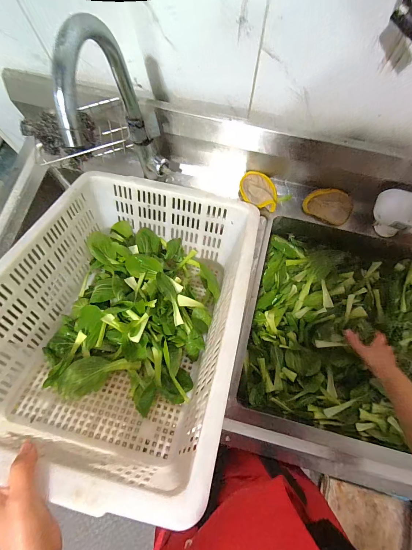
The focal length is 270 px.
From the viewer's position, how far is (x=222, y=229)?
63.2cm

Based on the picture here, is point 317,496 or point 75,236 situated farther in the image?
point 75,236

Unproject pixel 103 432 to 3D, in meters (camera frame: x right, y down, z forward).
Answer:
(-0.178, 0.273, 0.468)

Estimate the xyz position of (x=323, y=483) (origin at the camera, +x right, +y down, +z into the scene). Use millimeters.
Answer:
(473, 840, 1085)

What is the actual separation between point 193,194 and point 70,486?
519mm

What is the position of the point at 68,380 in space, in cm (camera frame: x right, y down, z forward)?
(-24.9, 19.1, 49.1)

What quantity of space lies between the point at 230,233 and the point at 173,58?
0.34 m

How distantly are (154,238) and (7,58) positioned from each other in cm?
46.8

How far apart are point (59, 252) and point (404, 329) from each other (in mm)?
787

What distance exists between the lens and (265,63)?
449 mm

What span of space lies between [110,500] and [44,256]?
414mm

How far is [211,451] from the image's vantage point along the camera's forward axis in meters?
0.31

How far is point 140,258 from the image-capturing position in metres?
0.63

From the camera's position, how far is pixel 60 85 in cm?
28.9

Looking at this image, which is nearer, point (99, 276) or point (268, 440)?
point (268, 440)

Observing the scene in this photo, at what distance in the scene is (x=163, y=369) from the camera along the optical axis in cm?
51.7

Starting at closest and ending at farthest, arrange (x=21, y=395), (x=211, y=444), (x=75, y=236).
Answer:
(x=211, y=444)
(x=21, y=395)
(x=75, y=236)

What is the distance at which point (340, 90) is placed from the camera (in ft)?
1.52

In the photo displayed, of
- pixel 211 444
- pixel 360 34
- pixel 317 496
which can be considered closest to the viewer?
pixel 211 444

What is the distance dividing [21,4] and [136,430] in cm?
74.8

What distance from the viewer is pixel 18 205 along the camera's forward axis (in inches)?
24.90

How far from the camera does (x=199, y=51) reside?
1.493 ft
